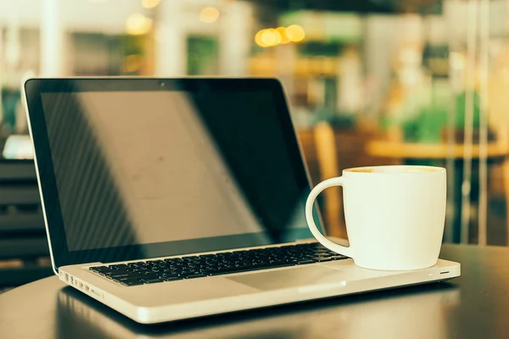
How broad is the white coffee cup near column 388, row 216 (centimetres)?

~11.4 cm.

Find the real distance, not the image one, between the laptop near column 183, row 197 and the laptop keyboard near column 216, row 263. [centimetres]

~12.2 cm.

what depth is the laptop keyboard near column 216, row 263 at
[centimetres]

~101.1 cm.

